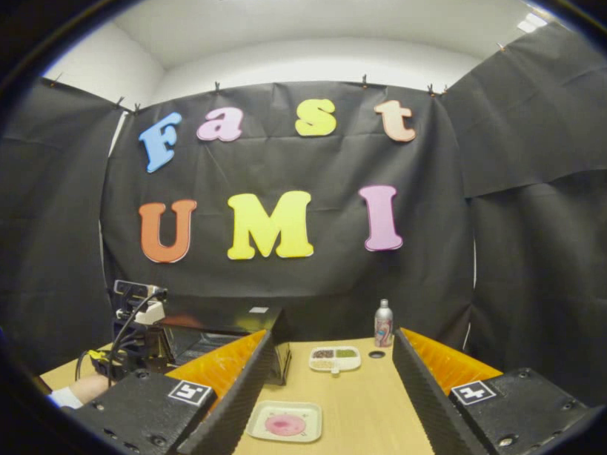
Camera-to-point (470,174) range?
~850 millimetres

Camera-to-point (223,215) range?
~947 millimetres

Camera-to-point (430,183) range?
~927 millimetres

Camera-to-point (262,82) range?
~1073 millimetres

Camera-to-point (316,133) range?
~985 millimetres

